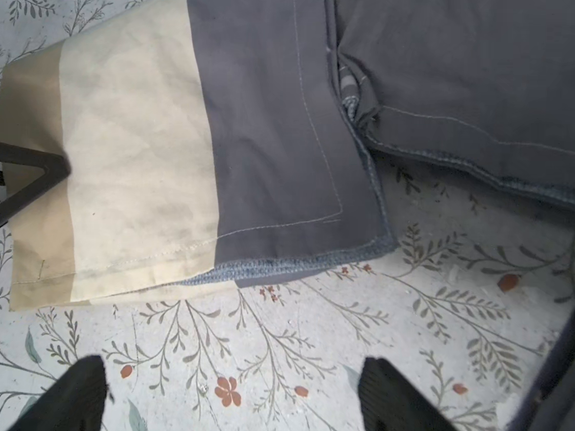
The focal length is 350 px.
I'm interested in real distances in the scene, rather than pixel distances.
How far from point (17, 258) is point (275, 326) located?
202 mm

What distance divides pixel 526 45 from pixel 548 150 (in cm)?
5.6

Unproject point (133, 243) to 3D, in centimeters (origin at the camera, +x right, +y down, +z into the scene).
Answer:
(-10.5, 1.7, 22.2)

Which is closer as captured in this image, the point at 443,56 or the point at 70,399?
the point at 70,399

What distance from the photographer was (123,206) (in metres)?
0.223

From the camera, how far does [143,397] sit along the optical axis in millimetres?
247

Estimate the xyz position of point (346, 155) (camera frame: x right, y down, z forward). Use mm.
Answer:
(30, -31, 191)

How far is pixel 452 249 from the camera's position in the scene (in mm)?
220

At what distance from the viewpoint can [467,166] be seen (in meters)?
0.198

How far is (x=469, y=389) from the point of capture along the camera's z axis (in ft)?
0.707

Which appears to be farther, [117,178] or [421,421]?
[117,178]

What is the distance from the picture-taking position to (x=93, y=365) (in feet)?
0.283

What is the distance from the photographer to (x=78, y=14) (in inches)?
11.08

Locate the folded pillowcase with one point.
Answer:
[156, 144]

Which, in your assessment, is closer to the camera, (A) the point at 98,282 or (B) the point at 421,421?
(B) the point at 421,421

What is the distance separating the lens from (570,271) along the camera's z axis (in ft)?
0.690

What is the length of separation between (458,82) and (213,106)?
0.475 feet

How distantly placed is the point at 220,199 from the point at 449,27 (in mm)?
165
